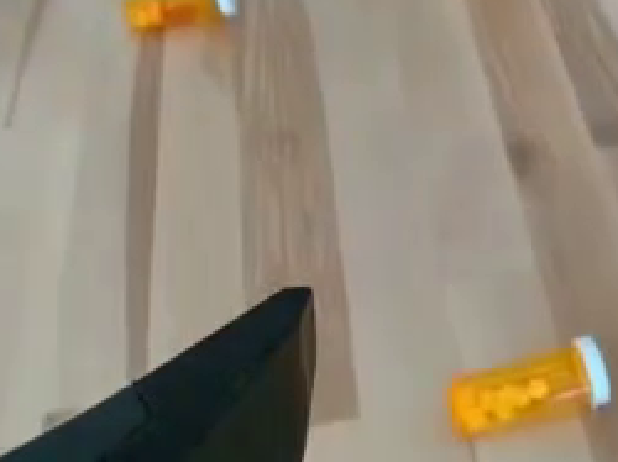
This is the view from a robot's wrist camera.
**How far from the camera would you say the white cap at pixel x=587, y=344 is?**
About 12.5 in.

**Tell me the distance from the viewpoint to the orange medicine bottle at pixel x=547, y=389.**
About 12.5 in.

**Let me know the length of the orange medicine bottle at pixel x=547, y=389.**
About 2.4 in.

